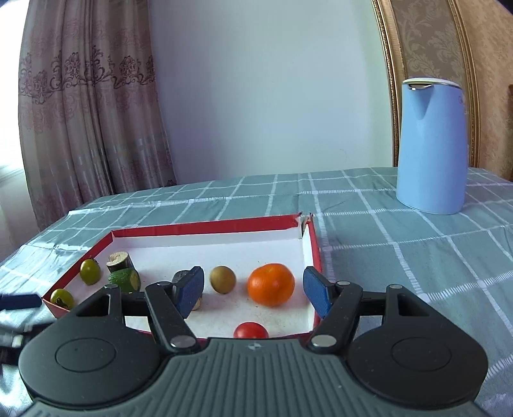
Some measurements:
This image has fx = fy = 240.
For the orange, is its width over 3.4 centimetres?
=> yes
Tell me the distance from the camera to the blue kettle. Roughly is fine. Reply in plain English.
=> It's roughly 30 centimetres from the lens.
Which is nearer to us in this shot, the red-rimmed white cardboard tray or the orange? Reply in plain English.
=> It looks like the orange is nearer.
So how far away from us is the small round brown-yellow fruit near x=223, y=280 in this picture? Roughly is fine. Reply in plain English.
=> It's roughly 24 centimetres from the lens.
